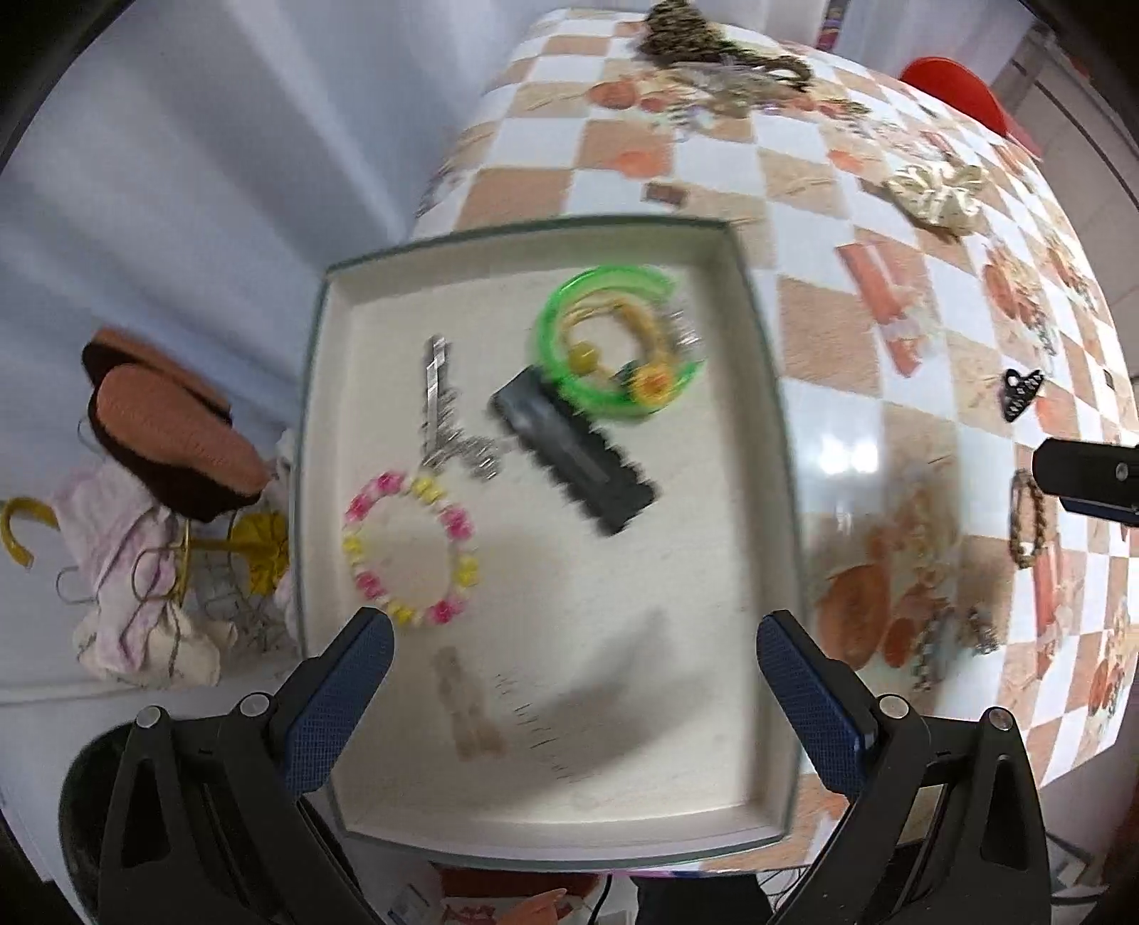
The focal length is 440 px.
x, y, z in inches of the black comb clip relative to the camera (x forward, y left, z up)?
(7.4, 0.0, 0.6)
